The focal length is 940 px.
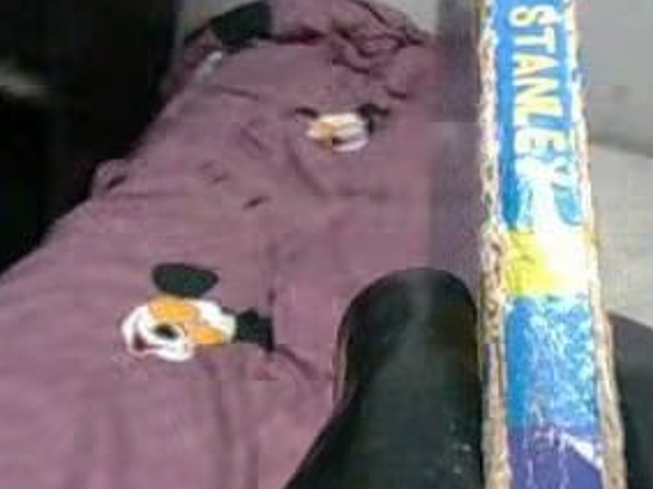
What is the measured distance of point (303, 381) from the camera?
2.300 feet

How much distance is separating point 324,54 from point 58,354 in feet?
2.387

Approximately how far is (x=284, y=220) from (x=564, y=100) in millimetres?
855

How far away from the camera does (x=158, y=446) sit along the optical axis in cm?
63.1

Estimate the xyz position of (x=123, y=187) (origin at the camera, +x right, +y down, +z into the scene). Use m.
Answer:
(-0.199, -0.056, 0.969)

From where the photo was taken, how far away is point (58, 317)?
0.755 meters

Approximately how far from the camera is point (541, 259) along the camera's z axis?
0.069 metres

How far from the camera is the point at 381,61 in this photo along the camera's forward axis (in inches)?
51.93

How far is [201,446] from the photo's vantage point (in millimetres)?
637

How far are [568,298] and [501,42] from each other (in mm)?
27

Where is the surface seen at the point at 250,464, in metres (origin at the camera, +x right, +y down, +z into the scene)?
(-0.049, 0.144, 0.621)

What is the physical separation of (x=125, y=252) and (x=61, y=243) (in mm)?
61

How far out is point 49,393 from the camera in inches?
26.26

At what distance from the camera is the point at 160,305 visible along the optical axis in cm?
78.8

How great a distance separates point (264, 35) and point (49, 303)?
68.3 cm

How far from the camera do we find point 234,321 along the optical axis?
775mm

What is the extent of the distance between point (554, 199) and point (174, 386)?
2.111ft

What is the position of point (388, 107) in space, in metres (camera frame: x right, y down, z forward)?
(0.082, -0.179, 1.220)
